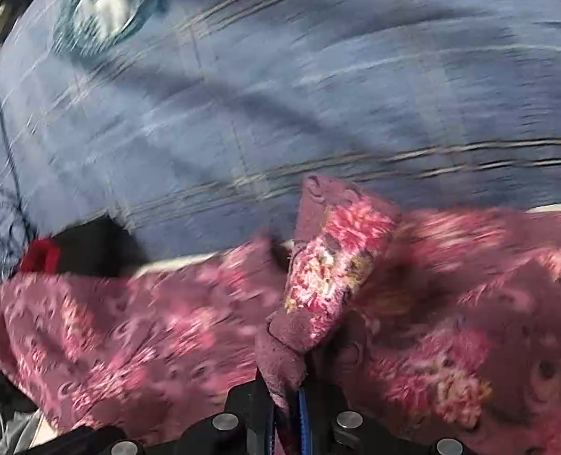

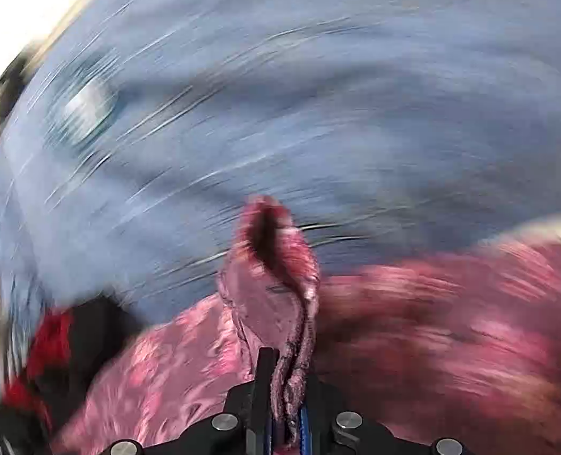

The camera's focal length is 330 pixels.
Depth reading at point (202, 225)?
26.0 centimeters
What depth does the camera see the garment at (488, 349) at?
14.8 centimeters
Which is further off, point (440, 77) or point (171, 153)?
Point (171, 153)
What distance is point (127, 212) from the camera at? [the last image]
28.2 centimeters
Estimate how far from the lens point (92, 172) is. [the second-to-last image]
29.1 centimeters
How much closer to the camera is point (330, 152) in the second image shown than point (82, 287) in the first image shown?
8.7 centimeters
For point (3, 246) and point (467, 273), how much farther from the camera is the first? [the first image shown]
21.3 centimeters
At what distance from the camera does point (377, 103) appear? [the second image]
19.0 centimeters
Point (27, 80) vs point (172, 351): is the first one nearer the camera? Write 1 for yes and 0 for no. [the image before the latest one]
0
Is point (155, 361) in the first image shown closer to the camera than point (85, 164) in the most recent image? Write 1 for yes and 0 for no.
1
